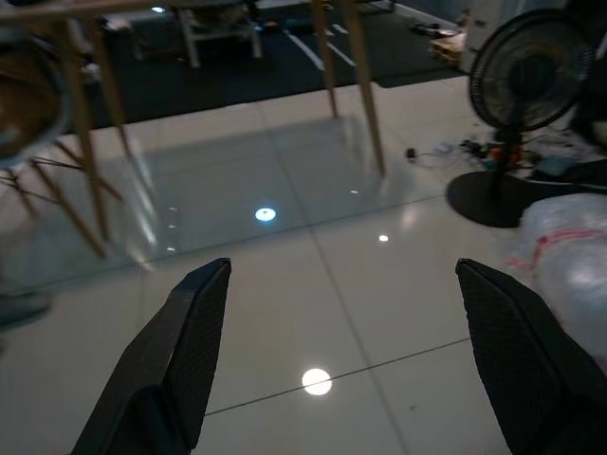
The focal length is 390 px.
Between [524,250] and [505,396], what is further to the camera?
[524,250]

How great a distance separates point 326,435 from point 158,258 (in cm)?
79.0

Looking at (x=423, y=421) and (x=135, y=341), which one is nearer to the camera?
(x=135, y=341)

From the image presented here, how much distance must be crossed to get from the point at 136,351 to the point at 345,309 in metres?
1.04

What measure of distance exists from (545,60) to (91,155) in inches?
55.07

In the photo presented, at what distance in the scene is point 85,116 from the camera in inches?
47.41

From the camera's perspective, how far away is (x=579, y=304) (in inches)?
30.37

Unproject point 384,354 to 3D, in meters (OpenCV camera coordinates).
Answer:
(0.200, 0.337, 0.968)

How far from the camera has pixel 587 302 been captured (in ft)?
2.49

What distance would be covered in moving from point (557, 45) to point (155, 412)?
1.31 meters

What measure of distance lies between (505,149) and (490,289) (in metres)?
1.34

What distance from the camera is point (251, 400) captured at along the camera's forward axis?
90.0cm

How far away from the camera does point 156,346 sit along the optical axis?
7.2 cm

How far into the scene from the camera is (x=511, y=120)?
116.2cm

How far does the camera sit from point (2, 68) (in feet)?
3.34

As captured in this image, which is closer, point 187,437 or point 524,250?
point 187,437

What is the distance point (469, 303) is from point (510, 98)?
1.25m

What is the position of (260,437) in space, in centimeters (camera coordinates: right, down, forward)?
(-9.8, 47.4, 83.8)

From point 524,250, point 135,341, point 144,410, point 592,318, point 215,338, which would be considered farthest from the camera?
point 524,250

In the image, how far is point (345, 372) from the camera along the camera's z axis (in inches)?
37.05

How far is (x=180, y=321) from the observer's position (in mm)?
78

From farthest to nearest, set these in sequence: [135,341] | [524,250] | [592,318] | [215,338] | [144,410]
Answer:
[524,250]
[592,318]
[215,338]
[135,341]
[144,410]

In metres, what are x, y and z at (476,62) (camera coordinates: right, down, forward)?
(0.529, -0.492, 1.184)
